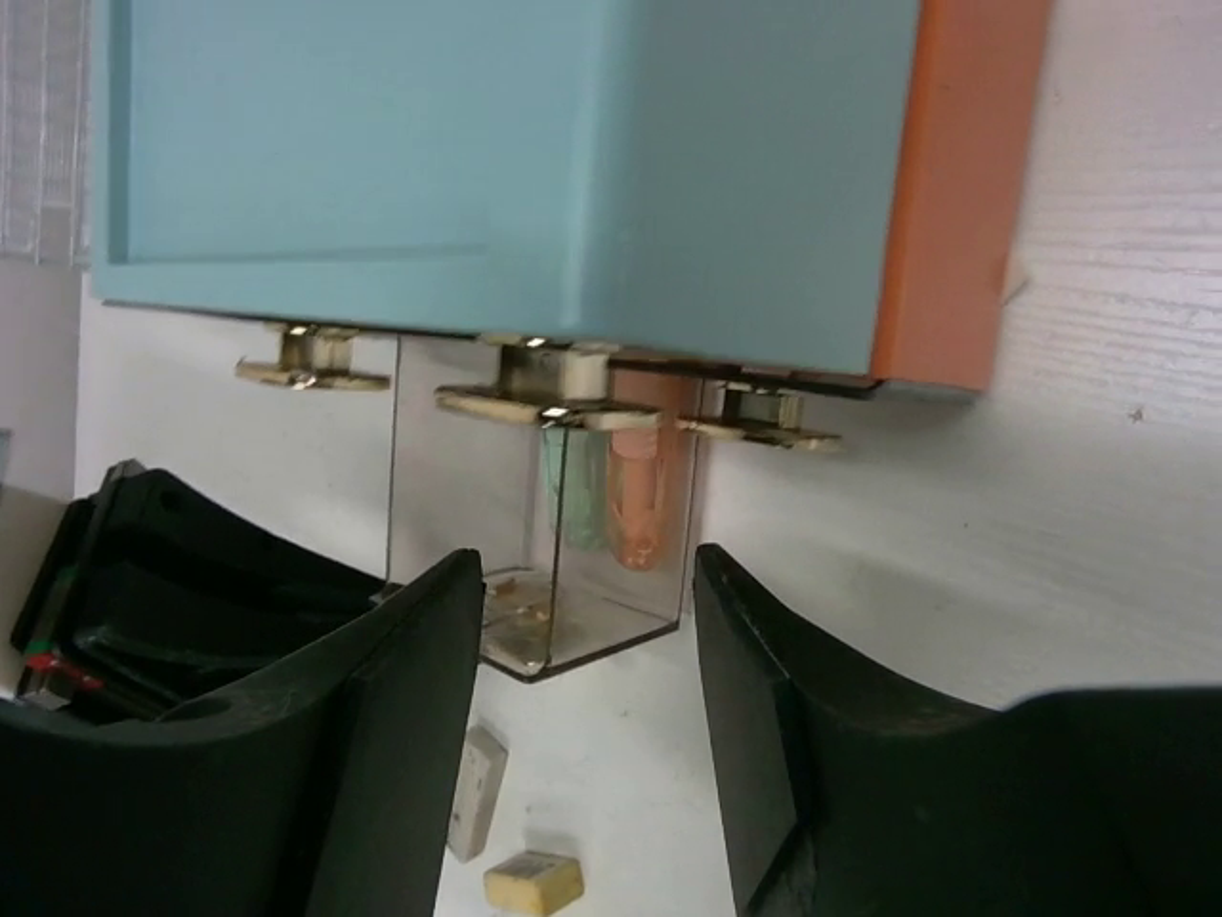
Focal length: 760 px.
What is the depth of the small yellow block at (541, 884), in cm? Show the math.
True span ≈ 3.8 cm
Edges: (485, 884), (583, 884)
Span in the image = 583 - 485 = 98 px
Depth = focal length · true span / span in the image = 760 · 3.8 / 98 = 29.5 cm
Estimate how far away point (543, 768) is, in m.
0.298
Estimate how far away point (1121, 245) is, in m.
0.166
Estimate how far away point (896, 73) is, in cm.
11.6
